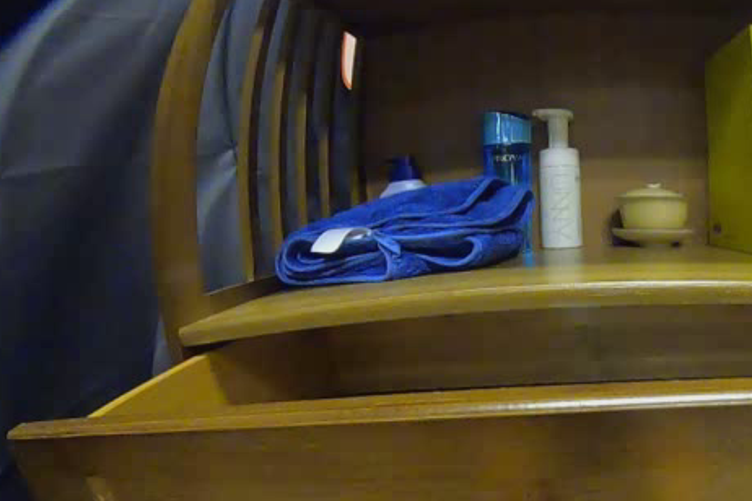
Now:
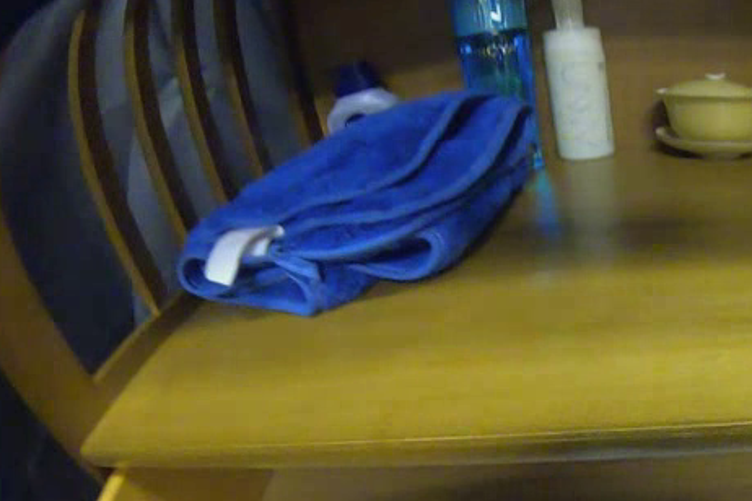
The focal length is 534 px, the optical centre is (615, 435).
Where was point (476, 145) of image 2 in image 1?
[499, 206]
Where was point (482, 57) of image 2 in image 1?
[499, 162]
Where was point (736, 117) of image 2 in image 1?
[667, 212]
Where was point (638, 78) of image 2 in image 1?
[603, 191]
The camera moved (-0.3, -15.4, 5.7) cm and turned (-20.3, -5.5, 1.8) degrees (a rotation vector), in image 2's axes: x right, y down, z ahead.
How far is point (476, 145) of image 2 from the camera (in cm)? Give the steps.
Same point in image 1: (499, 206)
Lens distortion: too large to triangulate
Depth ~ 26.7 cm
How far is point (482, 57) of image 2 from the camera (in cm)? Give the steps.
Same point in image 1: (499, 162)
Lens distortion: too large to triangulate
Depth ~ 33.7 cm
